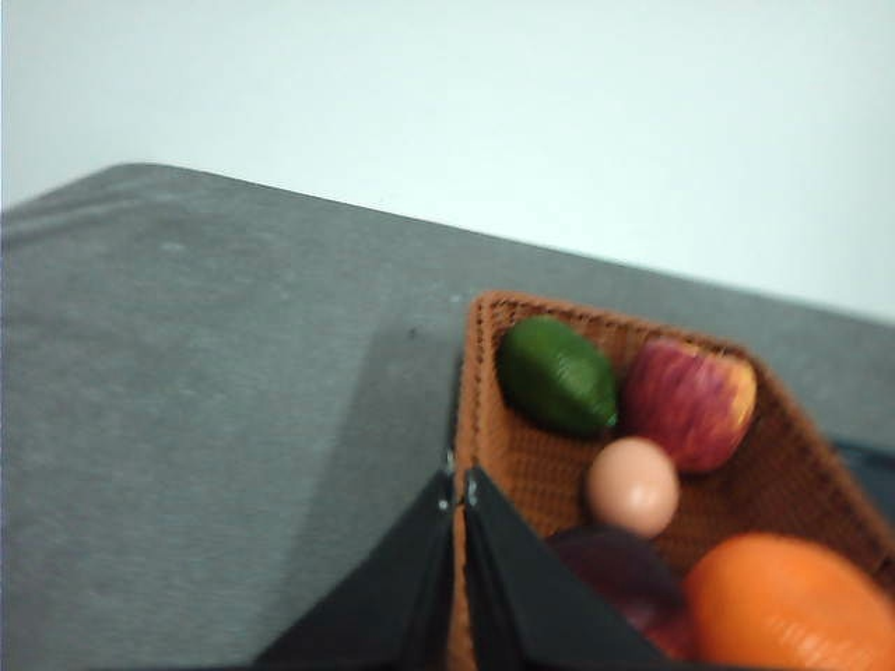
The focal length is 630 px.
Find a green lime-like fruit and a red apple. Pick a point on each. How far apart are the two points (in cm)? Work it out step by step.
Green lime-like fruit: at (554, 376), depth ≈ 36.3 cm
Red apple: at (688, 397), depth ≈ 34.3 cm
Difference across the image ≈ 7.0 cm
Depth difference = 36.3 − 34.3 = 2.0 cm
Total distance = √(difference across the image² + depth difference²) = √(7.0² + 2.0²) = 7.3 cm
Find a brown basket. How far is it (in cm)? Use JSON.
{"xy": [785, 482], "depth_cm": 33.7}
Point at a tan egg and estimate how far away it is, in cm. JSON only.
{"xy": [632, 475], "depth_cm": 30.2}
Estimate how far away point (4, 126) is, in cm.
68.5
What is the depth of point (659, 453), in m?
0.33
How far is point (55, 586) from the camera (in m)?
0.24
